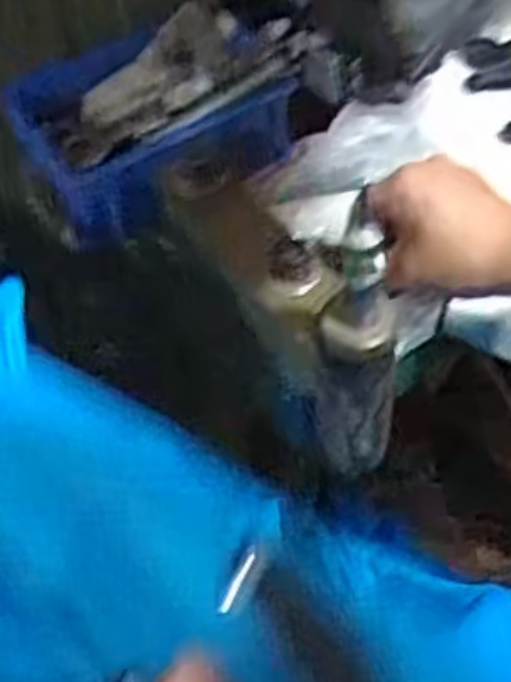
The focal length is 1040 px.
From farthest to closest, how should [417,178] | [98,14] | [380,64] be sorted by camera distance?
[98,14] → [417,178] → [380,64]

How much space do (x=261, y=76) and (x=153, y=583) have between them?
350mm

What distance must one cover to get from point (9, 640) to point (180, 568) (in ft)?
0.17

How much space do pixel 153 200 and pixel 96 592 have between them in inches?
12.20

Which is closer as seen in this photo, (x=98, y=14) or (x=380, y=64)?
(x=380, y=64)

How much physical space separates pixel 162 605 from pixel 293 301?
9.23 inches

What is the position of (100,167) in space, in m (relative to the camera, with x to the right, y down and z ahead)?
(-0.083, -0.093, 0.563)

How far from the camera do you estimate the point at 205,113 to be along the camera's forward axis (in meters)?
0.56

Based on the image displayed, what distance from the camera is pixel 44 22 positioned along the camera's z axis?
0.66 metres

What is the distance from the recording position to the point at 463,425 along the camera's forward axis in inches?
49.53

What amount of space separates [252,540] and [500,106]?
0.55 m

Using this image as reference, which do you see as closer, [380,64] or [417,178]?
[380,64]

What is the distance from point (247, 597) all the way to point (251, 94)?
34.7 cm

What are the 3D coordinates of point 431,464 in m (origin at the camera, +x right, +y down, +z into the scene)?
(0.214, 0.151, 1.258)

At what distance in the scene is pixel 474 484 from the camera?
4.139 ft

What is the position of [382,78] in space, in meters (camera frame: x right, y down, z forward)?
(0.044, -0.090, 0.360)

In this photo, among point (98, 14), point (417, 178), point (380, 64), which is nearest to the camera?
point (380, 64)

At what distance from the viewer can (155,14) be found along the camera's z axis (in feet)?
2.16

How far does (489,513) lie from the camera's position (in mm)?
1257

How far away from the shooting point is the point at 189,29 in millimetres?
571

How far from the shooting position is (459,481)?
1261 mm

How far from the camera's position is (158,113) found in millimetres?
578
